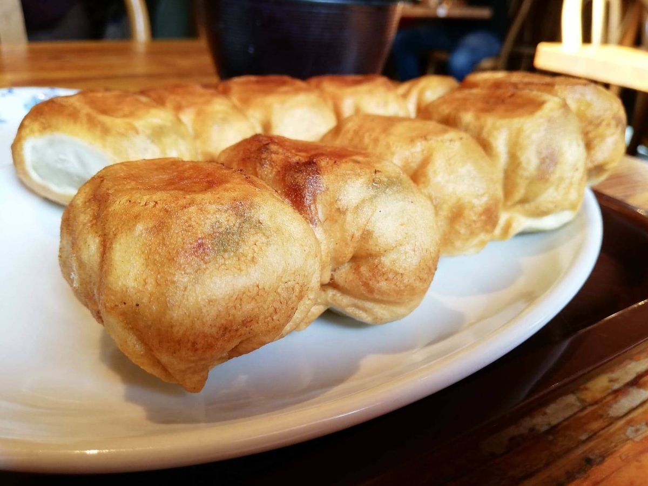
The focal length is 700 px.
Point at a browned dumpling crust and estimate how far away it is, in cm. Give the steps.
Position in the image: (187, 263)
Edge pixels: (61, 229), (315, 298)
Apparent size = √((315 − 61)² + (298 − 229)²) = 263 px
Real size ≈ 5.5 cm
Distance from the camera = focal length × real size ÷ apparent size = 700 × 5.5 ÷ 263 = 14.6 cm
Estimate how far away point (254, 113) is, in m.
0.174
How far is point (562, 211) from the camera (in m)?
0.172
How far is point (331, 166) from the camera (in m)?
0.154
